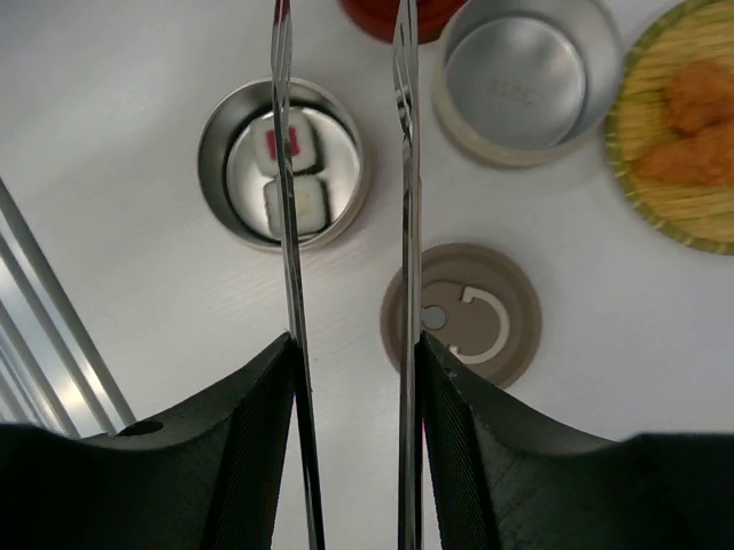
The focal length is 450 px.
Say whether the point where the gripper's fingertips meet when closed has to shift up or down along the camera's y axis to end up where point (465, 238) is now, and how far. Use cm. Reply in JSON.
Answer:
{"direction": "up", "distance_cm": 5.0}

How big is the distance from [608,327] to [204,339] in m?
0.308

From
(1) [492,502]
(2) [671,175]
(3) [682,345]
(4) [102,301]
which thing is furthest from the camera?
(4) [102,301]

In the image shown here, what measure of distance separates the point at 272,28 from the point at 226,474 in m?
0.345

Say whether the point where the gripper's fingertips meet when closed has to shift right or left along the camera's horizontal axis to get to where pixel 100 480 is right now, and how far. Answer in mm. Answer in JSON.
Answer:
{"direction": "left", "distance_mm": 21}

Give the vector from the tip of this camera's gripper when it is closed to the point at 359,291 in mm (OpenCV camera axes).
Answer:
(-2, -10, 192)

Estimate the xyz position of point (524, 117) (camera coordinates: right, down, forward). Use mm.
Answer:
(113, -116, 321)

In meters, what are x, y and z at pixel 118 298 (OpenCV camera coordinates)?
(-0.198, 0.016, 0.356)

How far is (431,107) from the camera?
1.074 feet

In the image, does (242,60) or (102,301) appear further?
(102,301)

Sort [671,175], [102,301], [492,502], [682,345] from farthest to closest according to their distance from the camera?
[102,301] > [682,345] > [671,175] > [492,502]

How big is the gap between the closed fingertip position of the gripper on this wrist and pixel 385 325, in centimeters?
17.8

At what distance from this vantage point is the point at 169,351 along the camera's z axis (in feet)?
1.169

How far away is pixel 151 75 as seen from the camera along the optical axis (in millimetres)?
341

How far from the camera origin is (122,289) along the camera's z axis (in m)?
0.356

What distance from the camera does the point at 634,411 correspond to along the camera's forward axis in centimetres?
33.3

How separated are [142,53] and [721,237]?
17.35 inches

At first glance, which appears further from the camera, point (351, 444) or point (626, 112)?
point (351, 444)

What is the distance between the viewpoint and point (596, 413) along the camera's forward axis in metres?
0.335

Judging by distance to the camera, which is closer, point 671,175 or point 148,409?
point 671,175

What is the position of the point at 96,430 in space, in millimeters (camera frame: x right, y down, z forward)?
(-222, 125, 366)

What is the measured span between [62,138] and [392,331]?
29.9 cm

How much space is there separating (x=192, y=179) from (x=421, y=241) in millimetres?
182

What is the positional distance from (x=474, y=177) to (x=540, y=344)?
13.4cm

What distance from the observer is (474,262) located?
323 mm

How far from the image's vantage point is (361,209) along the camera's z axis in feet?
1.104

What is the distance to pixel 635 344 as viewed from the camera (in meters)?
0.329
